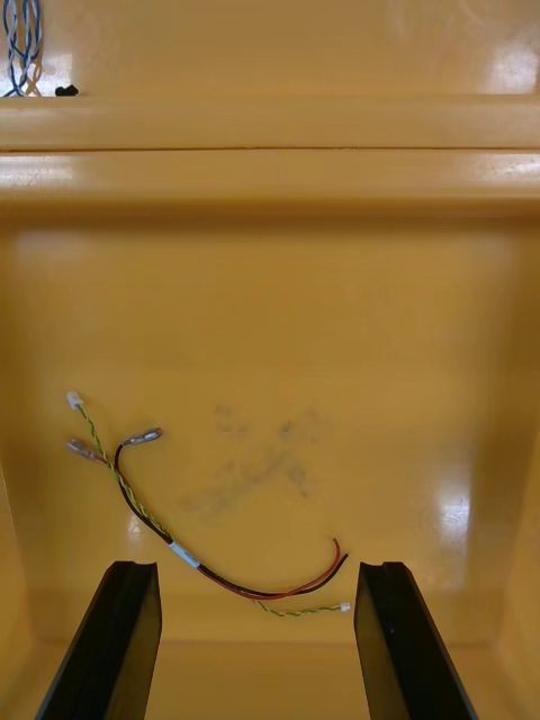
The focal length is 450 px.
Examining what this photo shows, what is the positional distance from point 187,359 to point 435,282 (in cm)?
13.0

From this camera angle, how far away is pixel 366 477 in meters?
0.250

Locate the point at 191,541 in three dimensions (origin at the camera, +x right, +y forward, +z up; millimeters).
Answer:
(-41, 264, -108)

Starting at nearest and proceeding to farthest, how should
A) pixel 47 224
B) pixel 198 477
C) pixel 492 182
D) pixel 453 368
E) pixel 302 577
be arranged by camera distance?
pixel 492 182, pixel 47 224, pixel 453 368, pixel 198 477, pixel 302 577

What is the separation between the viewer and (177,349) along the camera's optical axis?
0.749 feet

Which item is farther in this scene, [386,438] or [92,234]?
[386,438]

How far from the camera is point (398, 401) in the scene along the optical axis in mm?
236

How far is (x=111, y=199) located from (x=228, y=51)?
9.5 cm

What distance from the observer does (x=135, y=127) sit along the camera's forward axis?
0.456 ft

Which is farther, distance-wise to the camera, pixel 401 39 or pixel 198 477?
pixel 198 477

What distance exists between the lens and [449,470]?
0.814 ft

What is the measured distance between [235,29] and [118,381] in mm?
171

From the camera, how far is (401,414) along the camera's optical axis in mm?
238

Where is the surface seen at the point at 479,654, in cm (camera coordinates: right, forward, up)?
(14.1, 28.2, -18.9)

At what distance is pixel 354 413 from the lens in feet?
0.781

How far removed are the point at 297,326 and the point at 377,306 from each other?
41mm

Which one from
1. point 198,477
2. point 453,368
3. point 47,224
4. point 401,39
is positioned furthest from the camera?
point 198,477

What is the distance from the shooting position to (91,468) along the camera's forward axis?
0.250 meters

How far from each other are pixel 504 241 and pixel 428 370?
0.236 feet

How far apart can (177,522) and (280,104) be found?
221 mm

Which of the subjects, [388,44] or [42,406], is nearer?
[388,44]

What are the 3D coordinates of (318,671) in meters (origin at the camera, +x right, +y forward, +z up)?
(0.036, 0.272, -0.193)

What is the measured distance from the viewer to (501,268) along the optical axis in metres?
0.215
